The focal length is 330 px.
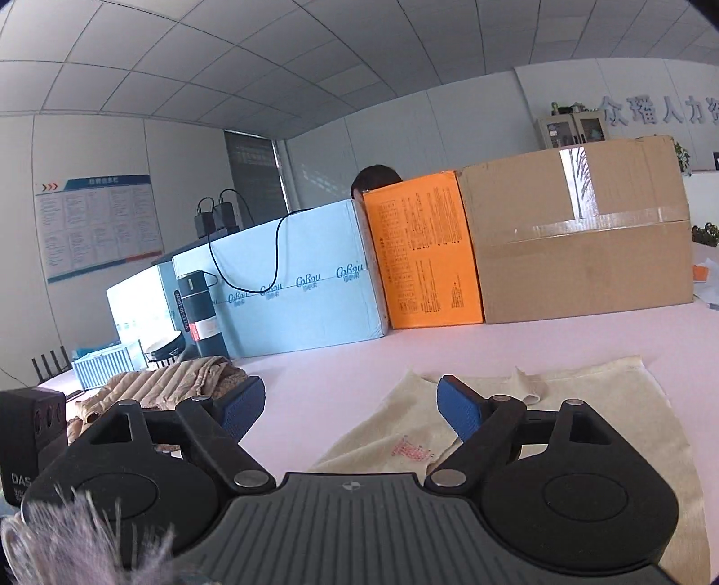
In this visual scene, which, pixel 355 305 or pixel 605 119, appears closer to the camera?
pixel 355 305

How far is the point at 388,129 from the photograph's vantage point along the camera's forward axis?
414.3 centimetres

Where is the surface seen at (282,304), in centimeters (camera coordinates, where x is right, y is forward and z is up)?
(-14.3, 71.9, -1.1)

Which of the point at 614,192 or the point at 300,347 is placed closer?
the point at 614,192

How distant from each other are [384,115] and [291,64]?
1.87 metres

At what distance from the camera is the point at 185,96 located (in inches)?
98.88

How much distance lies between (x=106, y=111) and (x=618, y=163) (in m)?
3.49

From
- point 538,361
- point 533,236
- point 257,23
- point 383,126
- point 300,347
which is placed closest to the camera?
point 538,361

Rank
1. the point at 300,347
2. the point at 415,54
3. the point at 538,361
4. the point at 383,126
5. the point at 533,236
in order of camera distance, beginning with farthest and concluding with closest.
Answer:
the point at 383,126
the point at 415,54
the point at 300,347
the point at 533,236
the point at 538,361

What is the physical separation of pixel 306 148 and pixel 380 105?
1299mm

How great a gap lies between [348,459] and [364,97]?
4443 mm

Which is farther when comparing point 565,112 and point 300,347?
point 565,112

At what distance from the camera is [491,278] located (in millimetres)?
563

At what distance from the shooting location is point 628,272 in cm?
41.8

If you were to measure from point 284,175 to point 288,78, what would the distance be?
202.6 cm

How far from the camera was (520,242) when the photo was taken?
0.52 m

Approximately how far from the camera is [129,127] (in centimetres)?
242.1

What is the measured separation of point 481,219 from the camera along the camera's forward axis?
21.47 inches

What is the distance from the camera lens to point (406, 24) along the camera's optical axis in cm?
216.3

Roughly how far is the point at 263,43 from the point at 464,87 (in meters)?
2.75

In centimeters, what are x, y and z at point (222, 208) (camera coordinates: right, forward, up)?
(-32.7, 80.3, 23.7)

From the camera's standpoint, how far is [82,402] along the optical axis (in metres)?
0.47

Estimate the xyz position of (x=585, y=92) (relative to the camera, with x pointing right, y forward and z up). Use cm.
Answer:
(299.6, 281.0, 260.9)
